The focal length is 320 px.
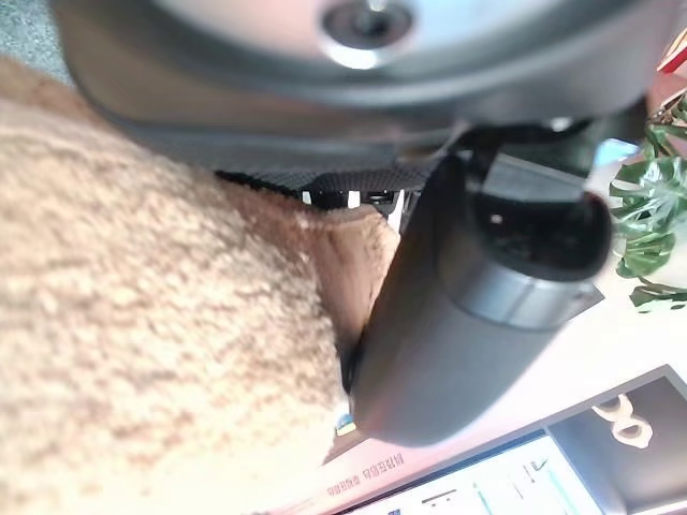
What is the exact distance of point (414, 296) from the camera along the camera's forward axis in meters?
0.07

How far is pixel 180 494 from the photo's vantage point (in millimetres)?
66

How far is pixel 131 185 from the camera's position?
0.06 meters

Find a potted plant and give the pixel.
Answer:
(651, 204)

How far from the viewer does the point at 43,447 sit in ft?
0.16

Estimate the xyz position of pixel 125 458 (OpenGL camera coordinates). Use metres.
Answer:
(-0.041, -0.033, -0.056)

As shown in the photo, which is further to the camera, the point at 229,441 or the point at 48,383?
the point at 229,441

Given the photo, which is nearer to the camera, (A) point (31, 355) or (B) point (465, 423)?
(A) point (31, 355)

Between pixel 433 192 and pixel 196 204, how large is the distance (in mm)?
51

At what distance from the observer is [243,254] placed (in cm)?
7.6

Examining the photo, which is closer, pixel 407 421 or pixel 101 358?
pixel 101 358

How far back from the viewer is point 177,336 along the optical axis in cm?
6.5

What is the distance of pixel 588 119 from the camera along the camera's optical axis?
0.05 m

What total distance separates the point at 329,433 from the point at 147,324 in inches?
2.33

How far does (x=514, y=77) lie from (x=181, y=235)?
6.6 centimetres

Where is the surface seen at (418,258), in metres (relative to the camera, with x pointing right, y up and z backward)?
(0.012, 0.002, -0.064)

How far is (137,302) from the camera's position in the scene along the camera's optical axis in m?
0.06

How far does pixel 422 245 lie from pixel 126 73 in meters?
0.06
